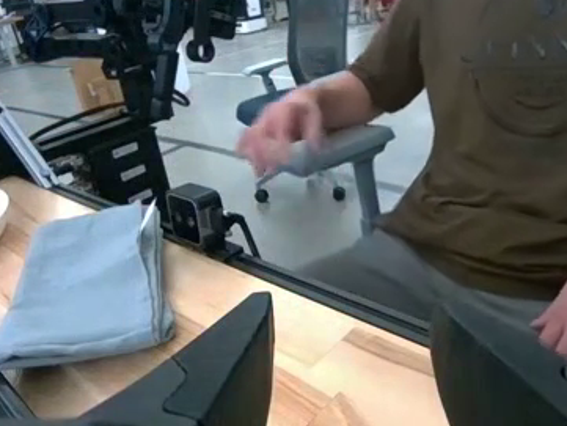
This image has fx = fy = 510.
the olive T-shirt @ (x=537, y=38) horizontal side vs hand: right
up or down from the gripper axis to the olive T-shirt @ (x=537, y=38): up
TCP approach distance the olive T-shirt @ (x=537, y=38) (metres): 0.367
